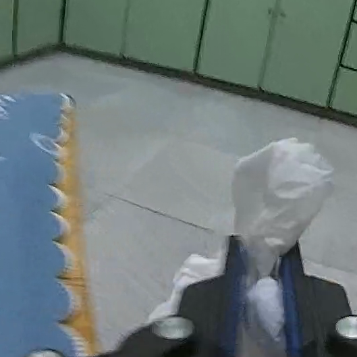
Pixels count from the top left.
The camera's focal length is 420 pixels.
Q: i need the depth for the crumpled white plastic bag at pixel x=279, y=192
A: That's 4.3 inches.
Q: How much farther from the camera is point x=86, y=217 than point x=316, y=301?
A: Point x=86, y=217 is farther by 40.3 inches.
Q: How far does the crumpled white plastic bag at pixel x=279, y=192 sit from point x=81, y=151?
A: Approximately 53.9 inches.
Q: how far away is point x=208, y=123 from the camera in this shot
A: 69.9 inches.
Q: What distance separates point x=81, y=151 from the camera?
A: About 56.2 inches from the camera.
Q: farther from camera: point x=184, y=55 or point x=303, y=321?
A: Point x=184, y=55, I'd say.
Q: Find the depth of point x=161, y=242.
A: Point x=161, y=242 sits about 41.9 inches away.
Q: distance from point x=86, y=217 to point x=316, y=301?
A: ~41.9 inches
